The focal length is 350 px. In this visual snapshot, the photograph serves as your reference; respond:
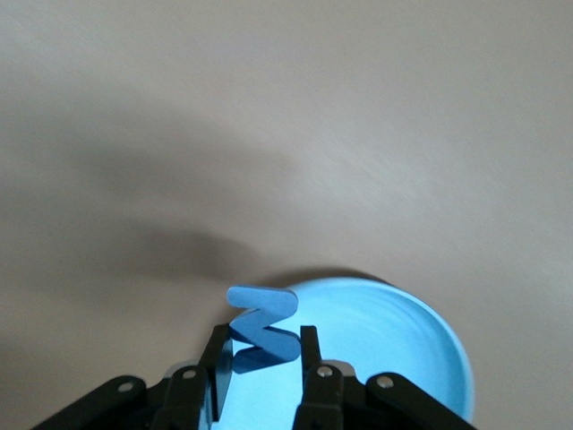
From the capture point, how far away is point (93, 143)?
0.226 meters

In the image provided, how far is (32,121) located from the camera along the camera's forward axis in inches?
8.68

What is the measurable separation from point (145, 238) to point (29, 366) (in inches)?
4.96

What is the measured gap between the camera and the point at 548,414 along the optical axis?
28.8 cm

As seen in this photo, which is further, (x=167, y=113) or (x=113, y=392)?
(x=167, y=113)

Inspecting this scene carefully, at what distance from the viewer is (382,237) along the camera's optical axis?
253mm

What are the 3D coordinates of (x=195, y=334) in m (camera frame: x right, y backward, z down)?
(-0.068, -0.252, 0.086)

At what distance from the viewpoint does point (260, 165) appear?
238 millimetres

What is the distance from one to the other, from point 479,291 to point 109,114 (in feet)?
0.967

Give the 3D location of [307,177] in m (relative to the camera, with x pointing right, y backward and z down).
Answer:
(0.013, -0.242, -0.027)

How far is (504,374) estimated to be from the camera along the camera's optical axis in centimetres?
27.9

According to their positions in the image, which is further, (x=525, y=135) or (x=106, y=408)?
(x=525, y=135)

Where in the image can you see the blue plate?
(403, 340)

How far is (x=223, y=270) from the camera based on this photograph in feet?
0.810

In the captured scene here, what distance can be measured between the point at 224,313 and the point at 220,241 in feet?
0.175

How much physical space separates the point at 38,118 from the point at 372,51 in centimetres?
22.3

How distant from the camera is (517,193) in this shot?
256 mm

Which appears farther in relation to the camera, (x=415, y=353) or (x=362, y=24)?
(x=415, y=353)
